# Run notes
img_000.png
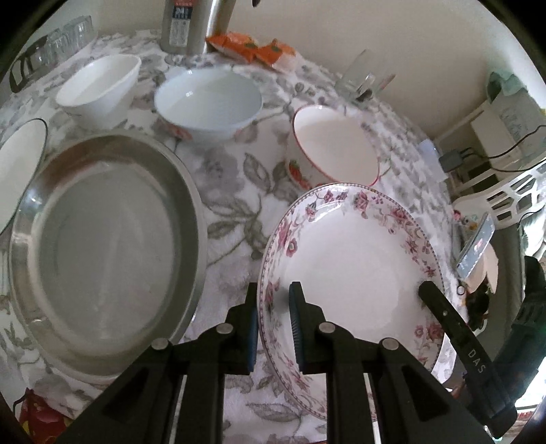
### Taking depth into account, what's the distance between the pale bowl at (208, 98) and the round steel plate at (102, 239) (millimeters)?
196

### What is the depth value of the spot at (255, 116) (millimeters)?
180

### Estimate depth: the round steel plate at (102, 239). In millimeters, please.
151

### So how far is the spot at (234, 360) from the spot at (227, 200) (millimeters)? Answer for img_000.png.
165

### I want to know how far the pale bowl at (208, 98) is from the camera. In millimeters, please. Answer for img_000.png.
206

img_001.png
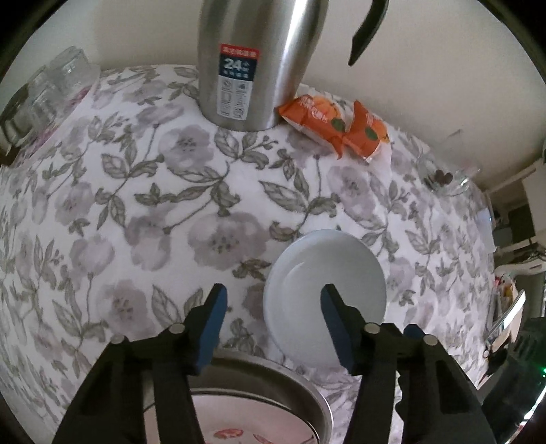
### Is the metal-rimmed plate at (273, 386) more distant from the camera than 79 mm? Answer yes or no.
Yes

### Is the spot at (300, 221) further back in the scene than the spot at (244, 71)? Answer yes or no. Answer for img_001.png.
Yes

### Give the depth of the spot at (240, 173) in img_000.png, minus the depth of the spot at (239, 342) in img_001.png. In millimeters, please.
39

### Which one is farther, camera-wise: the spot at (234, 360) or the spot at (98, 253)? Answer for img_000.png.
spot at (98, 253)

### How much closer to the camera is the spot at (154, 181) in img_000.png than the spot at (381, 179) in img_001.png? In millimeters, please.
89

